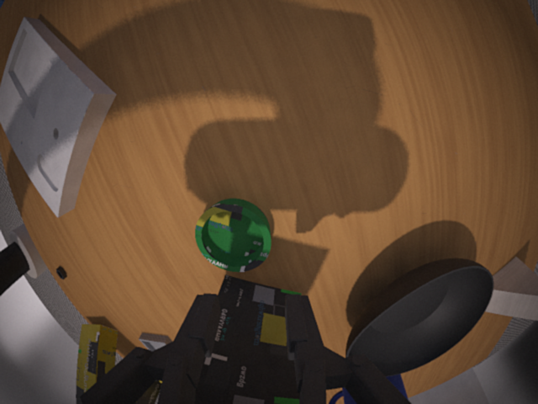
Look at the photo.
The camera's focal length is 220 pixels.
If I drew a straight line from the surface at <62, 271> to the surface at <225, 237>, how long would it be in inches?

10

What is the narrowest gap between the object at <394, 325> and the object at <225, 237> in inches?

3

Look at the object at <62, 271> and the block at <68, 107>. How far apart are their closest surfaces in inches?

5

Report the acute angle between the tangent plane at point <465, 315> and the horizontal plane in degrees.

63

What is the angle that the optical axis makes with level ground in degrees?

69

